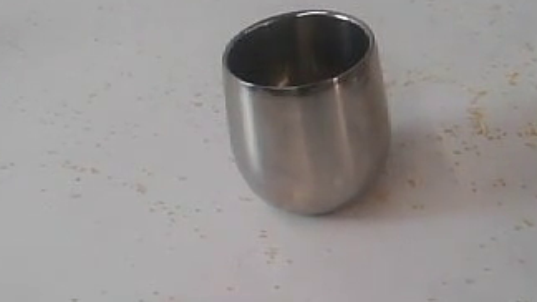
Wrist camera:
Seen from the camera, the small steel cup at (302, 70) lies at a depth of 39.1 centimetres.
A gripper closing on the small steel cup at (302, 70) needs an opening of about 6.8 centimetres.
